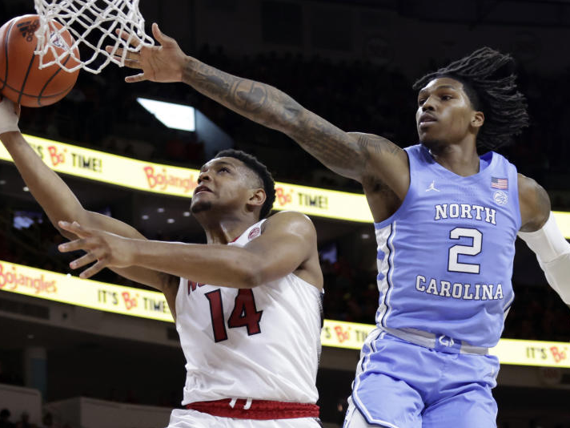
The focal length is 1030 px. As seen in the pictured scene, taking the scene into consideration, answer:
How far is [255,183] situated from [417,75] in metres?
22.7

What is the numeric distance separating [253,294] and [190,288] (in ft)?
0.83

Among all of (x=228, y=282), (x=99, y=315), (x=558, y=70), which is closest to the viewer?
(x=228, y=282)

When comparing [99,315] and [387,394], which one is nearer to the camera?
[387,394]

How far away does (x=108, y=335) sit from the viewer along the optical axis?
18.8 meters

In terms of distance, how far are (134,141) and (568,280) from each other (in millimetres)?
15906

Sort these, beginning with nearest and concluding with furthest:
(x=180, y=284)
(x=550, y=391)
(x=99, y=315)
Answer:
(x=180, y=284)
(x=99, y=315)
(x=550, y=391)

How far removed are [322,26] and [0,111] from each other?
74.9 ft

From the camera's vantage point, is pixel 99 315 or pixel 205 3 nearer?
pixel 99 315

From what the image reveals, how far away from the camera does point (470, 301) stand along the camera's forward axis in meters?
3.91

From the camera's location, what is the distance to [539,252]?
4.55m

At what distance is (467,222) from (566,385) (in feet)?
63.2

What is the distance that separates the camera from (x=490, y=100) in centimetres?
433

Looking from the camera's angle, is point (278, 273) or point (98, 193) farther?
point (98, 193)

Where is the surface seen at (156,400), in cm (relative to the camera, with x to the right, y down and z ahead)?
(-271, 393, 2182)

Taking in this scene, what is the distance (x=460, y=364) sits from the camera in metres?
3.86

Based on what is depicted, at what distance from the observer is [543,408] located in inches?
964

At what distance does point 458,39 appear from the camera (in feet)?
89.6

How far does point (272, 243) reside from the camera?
370 centimetres

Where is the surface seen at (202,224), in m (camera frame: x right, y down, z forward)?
(-0.33, 0.04, 4.21)

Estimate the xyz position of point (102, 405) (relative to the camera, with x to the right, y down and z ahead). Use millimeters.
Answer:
(-3134, 3286, 17787)

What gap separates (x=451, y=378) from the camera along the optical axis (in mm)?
3832

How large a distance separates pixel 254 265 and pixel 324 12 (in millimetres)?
23643
